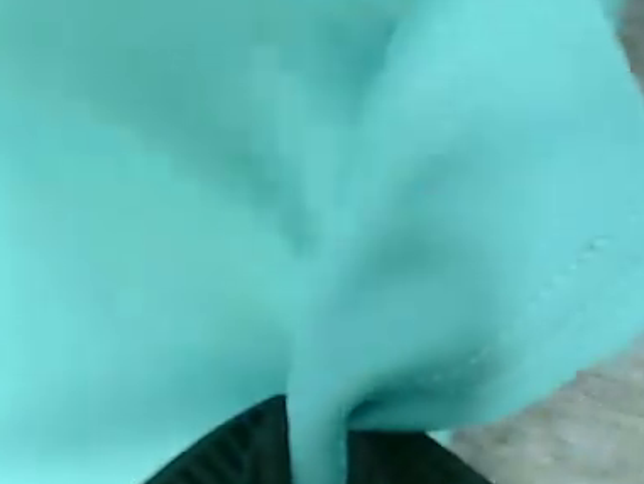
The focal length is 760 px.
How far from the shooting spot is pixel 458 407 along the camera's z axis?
14.2cm

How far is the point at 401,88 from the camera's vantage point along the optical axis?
0.132 metres

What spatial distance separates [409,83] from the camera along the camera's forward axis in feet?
0.431

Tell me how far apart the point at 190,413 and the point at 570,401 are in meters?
0.078

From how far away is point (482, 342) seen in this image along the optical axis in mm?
140

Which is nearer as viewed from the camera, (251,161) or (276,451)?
(276,451)

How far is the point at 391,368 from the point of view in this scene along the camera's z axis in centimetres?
13.9

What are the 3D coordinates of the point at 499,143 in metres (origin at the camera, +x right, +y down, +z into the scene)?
(0.031, -0.017, 0.132)

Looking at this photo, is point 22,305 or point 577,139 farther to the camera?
point 22,305

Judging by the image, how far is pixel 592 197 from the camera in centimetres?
13.3

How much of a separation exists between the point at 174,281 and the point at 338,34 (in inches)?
2.19

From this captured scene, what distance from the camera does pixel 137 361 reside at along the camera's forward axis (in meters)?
0.153

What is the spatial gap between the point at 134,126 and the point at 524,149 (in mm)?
71

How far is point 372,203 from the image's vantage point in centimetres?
13.6

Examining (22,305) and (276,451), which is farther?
(22,305)

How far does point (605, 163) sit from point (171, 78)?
0.079 m

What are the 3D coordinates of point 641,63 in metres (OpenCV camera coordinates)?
(0.059, -0.033, 0.140)

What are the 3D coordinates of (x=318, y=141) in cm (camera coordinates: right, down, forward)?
(-0.1, -1.8, 13.9)

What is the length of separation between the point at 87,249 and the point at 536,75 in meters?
0.089

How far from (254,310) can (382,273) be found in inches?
1.06

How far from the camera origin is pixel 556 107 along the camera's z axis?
0.131 m
